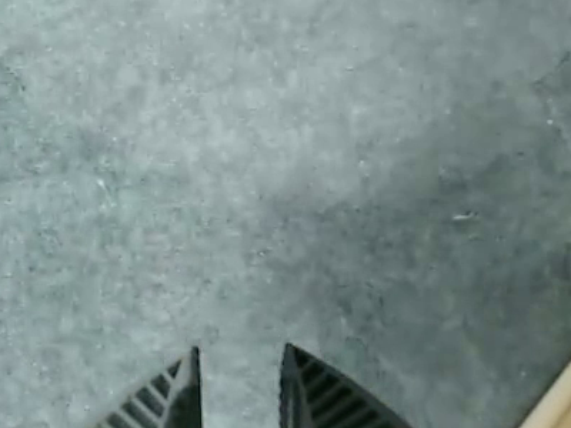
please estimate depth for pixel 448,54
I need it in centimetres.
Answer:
18.3
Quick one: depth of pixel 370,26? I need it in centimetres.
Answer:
18.7
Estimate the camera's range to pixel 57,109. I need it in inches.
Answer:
7.6
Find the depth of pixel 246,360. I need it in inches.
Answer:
6.9
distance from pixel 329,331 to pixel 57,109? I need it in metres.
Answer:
0.104
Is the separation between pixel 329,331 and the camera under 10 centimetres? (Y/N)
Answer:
N
